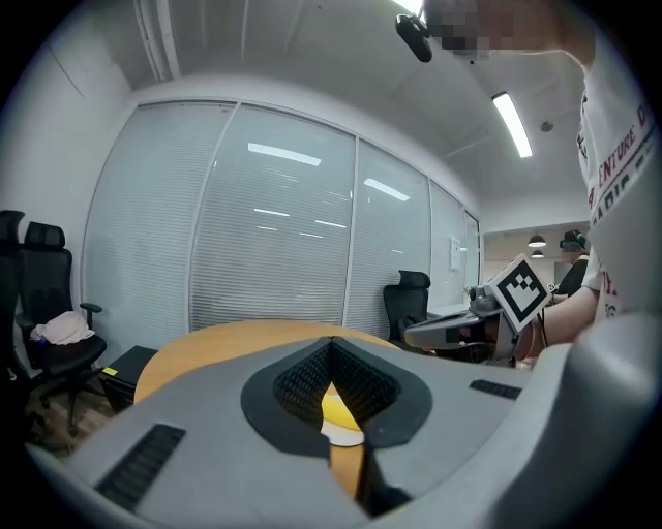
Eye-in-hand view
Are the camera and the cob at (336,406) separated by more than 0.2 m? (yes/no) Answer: yes
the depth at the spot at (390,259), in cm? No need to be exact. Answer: roughly 133 cm
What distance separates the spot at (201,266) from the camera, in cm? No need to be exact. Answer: roughly 79 cm
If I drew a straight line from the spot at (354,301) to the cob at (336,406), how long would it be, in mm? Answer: roughly 914 mm
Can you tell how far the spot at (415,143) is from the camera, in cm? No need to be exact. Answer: roughly 160 cm
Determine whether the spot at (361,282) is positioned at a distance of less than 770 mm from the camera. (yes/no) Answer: no
